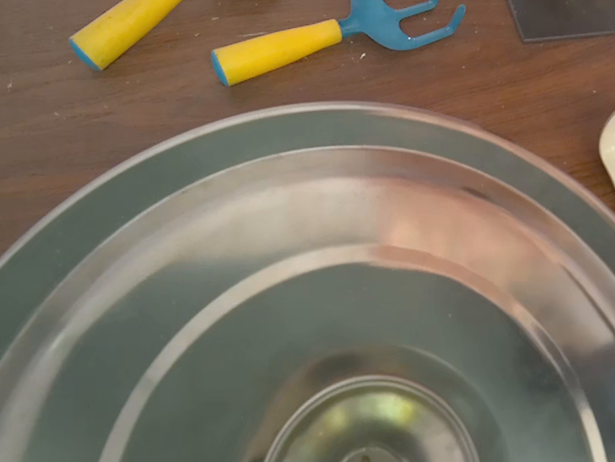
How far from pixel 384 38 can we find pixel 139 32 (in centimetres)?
18.1

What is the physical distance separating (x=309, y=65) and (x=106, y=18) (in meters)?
0.143

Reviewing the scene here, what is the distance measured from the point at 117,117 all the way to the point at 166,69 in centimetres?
4.8

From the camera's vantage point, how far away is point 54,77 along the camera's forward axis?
390mm

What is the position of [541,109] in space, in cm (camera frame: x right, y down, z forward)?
(19.9, -9.8, 35.3)

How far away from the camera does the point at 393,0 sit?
398 millimetres

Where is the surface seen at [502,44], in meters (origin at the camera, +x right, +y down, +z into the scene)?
(0.170, -0.154, 0.372)

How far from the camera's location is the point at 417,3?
396 mm

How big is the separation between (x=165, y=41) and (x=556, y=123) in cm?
31.7

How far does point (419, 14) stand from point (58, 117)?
0.924 feet

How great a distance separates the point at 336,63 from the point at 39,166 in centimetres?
21.1

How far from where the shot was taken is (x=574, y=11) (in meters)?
0.378

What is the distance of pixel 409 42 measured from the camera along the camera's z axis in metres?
0.372

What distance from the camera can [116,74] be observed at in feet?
1.266

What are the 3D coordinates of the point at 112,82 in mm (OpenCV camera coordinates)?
(-131, -100, 384)

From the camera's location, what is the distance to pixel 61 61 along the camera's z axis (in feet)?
1.296

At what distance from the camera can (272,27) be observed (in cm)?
39.6

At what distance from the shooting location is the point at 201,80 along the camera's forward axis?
0.378 m
